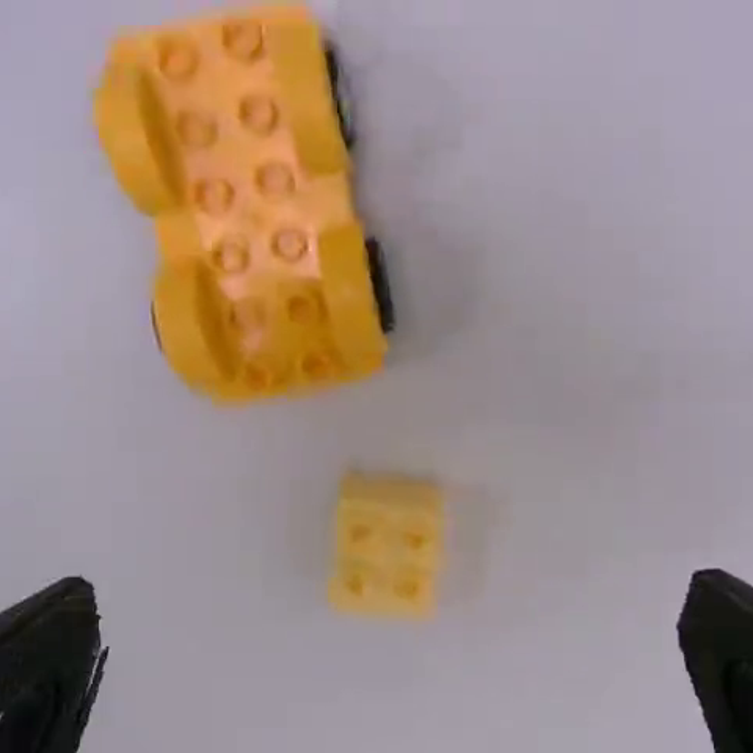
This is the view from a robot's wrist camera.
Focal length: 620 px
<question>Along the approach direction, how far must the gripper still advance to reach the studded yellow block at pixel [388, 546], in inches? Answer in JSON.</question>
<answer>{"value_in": 2.9}</answer>
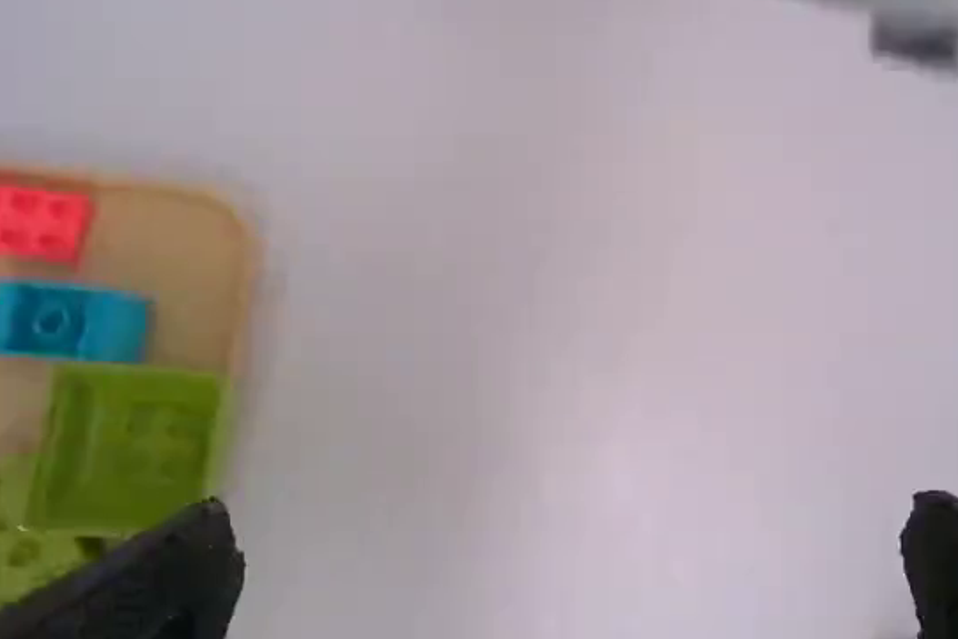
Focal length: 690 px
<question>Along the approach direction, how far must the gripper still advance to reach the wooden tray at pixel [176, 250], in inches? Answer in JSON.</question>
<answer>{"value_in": 8.7}</answer>
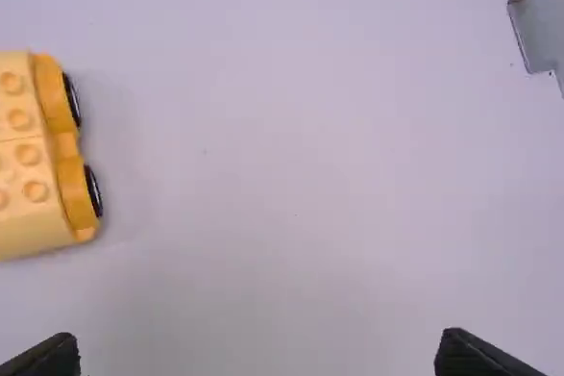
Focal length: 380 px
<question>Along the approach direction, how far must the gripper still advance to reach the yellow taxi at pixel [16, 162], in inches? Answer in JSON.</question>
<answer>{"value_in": 3.2}</answer>
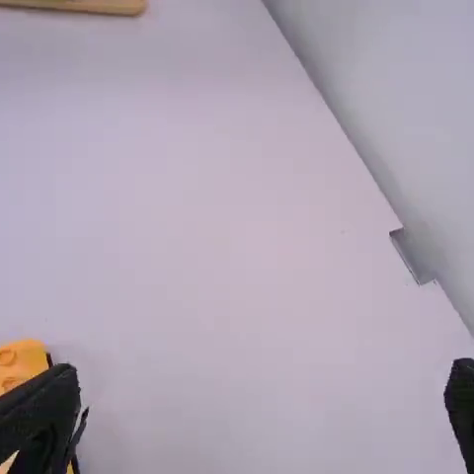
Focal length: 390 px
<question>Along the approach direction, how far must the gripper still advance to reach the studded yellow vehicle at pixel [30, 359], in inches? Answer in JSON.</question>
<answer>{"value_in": 3.6}</answer>
